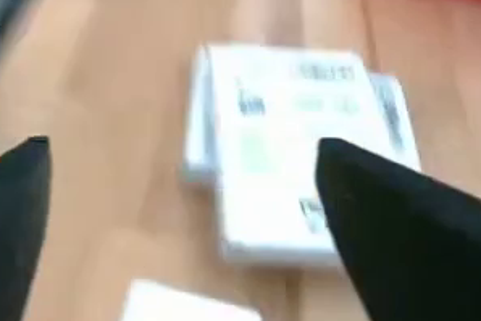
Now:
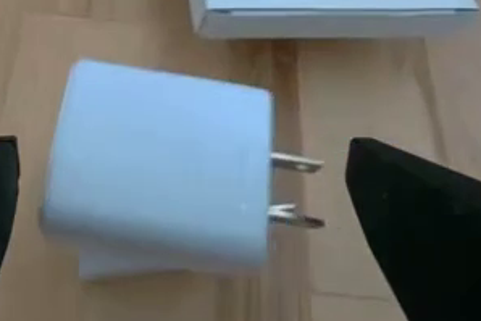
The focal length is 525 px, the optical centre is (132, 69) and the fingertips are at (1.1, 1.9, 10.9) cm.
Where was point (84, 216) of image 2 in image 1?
out of view
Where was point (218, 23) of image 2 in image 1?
[236, 251]
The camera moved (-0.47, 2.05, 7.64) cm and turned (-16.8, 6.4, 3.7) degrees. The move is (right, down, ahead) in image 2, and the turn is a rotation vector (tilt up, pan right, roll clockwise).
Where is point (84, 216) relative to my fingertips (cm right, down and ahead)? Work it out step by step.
Same point in image 1: out of view, so can't triangulate
Depth ≈ 11.4 cm
Right of the camera = (x − centre x) × depth / focal length = (84 − 132) × 11.4 / 525 = -1.0 cm
Down from the camera = (y − centre y) × depth / focal length = (216 − 69) × 11.4 / 525 = 3.2 cm
Offset = (right, down, depth) − fingertips = (-1.0, 3.2, 11.4) − (1.1, 1.9, 10.9) = (-2.1, 1.3, 0.5) cm
Between the fingers? maybe
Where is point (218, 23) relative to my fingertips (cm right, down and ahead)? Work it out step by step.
Same point in image 1: (236, 251)
Lens distortion: small
Corrected for the turn = (236, 251) rotated by (16.8, -6.4, -3.7) degrees = (178, 84)
Shift in y = 84 − 23 = 61 px
Pixels from centre = 84 − 69 = 15 px
Depth = (focal length × move down − pixels from centre × move ahead) / shift = (525 × 2.05 − 15 × 7.64) / 61 = (1076.25 − 114.6) / 61 = 961.65 / 61 = 15.8 cm
Right of the camera = (x − centre x) × depth / focal length = (218 − 132) × 15.8 / 525 = 2.6 cm
Down from the camera = (y − centre y) × depth / focal length = (23 − 69) × 15.8 / 525 = -1.4 cm
Offset = (right, down, depth) − fingertips = (2.6, -1.4, 15.8) − (1.1, 1.9, 10.9) = (1.5, -3.3, 4.9) cm
Between the fingers? no
